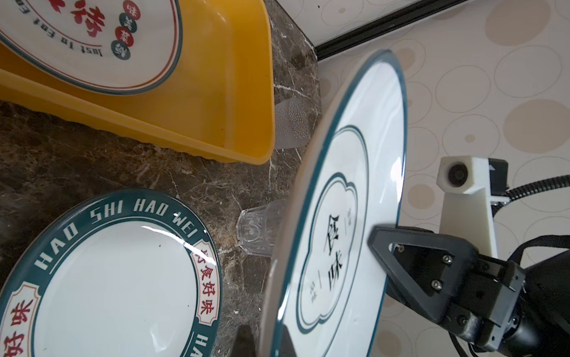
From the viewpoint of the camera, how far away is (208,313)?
11.79 inches

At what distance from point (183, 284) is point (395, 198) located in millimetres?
225

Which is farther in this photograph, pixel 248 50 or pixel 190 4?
pixel 248 50

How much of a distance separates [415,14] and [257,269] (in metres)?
0.695

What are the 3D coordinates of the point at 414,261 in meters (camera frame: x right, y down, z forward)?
(0.112, 0.069, 0.253)

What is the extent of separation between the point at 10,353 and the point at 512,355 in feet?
1.333

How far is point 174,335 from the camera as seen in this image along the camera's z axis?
26.7cm

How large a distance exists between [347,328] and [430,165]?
2.010 ft

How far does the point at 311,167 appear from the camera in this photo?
0.246 feet

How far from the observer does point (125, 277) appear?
233mm

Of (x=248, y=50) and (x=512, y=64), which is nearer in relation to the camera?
(x=248, y=50)

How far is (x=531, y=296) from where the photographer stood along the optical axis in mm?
263

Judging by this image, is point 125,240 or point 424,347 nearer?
point 125,240

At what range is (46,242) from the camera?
175mm

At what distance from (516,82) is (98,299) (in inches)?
32.43

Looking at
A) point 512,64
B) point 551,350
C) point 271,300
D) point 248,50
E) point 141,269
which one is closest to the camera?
point 271,300

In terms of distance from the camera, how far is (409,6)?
28.81 inches

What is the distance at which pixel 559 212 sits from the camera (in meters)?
0.594

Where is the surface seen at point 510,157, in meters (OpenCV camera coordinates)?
(0.475, -0.042, 0.634)

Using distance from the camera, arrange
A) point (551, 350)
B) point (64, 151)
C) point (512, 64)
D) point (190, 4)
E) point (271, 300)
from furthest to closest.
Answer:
1. point (512, 64)
2. point (190, 4)
3. point (551, 350)
4. point (64, 151)
5. point (271, 300)

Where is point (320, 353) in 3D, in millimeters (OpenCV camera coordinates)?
(18, 87, 147)

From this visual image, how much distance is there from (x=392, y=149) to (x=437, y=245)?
0.092m

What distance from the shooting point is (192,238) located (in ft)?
0.971
